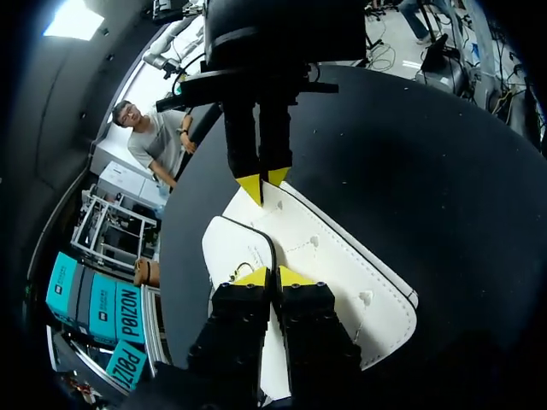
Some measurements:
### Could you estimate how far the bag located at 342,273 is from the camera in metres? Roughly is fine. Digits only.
0.09

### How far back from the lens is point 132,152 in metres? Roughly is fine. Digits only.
1.08

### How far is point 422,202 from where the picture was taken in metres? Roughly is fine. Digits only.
0.10

